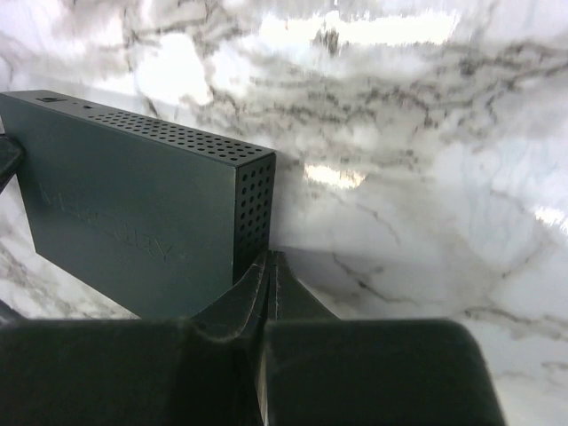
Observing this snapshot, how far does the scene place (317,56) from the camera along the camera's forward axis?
114mm

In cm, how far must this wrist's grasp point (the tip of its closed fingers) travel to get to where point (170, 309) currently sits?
5.5

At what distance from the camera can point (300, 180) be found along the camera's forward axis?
13.3cm

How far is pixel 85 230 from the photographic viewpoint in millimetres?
177

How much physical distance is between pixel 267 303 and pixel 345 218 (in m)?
0.048

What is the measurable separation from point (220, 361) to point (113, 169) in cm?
12.6

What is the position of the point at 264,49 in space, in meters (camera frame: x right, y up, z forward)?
(-0.008, 0.059, 0.123)

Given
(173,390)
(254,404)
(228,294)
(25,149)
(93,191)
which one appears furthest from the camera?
(25,149)

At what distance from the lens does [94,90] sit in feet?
0.582

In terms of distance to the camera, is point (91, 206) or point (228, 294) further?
point (91, 206)

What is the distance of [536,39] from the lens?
85 millimetres

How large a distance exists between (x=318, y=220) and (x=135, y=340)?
10.6cm

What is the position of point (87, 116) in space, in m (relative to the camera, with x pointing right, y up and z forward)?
(-0.087, 0.043, 0.150)

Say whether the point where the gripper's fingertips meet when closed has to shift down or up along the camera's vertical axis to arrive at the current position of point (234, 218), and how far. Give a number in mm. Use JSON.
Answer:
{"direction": "up", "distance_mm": 18}

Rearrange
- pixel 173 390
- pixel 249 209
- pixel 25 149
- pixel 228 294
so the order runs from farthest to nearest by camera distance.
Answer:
pixel 25 149
pixel 249 209
pixel 228 294
pixel 173 390

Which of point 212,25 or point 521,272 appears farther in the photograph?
point 212,25

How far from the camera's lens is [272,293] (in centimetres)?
9.9

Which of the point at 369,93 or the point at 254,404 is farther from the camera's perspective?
the point at 369,93

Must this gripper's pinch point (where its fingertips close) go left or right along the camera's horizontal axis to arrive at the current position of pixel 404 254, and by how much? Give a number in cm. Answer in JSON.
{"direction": "right", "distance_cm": 4.7}

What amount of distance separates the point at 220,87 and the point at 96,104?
0.079 m

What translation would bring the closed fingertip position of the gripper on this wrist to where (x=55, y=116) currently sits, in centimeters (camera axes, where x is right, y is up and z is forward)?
(-9.9, 6.4, 0.7)

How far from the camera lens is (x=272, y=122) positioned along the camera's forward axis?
13.1 cm

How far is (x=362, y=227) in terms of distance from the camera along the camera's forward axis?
127mm

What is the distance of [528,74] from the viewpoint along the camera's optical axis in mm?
88

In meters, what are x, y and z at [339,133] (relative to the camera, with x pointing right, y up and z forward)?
(0.018, 0.028, 0.119)

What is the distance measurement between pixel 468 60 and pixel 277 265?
8.5 centimetres
